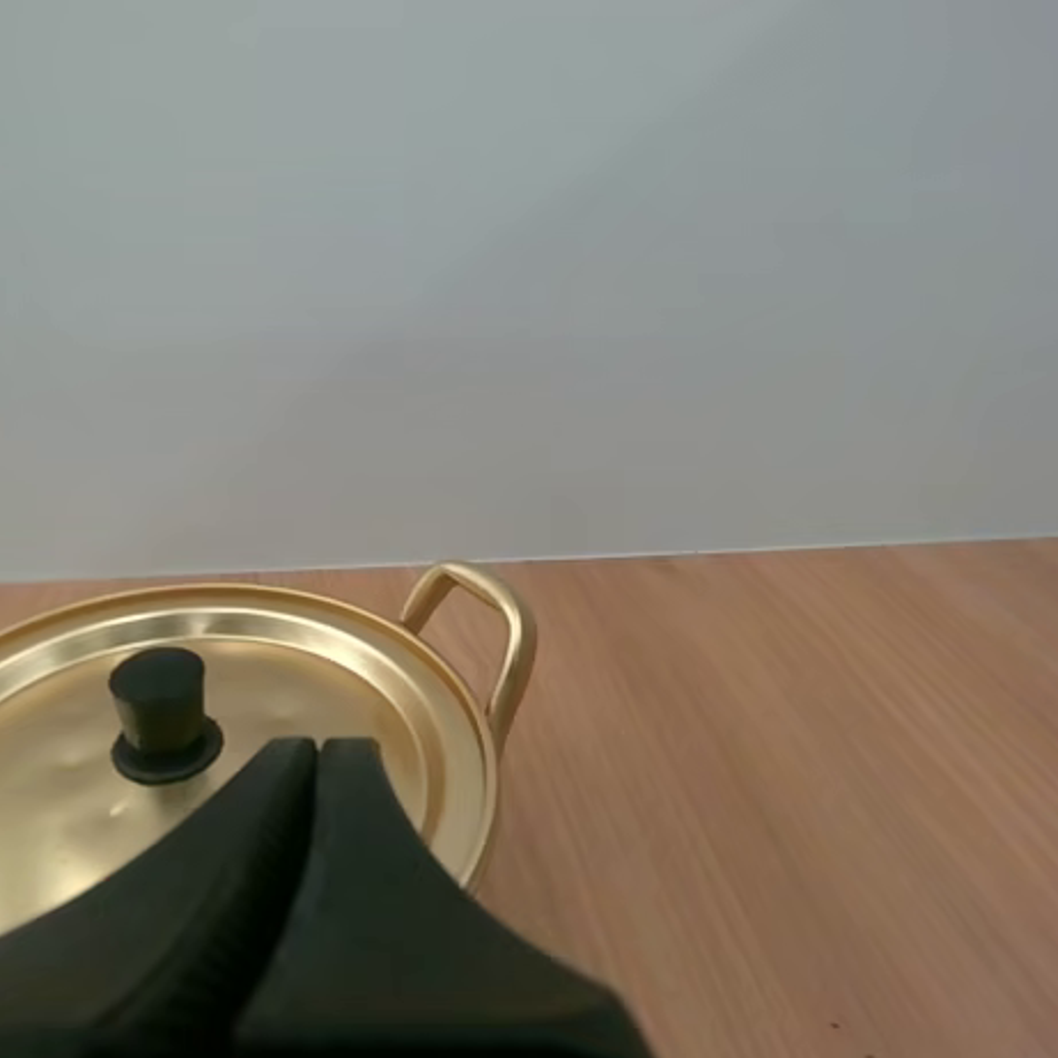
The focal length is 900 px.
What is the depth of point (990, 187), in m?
0.389
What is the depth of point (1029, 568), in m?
0.462
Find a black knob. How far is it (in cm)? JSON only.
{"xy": [170, 740], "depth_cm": 20.6}
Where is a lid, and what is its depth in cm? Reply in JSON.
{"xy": [44, 756], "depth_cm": 21.8}
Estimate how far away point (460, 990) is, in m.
0.057
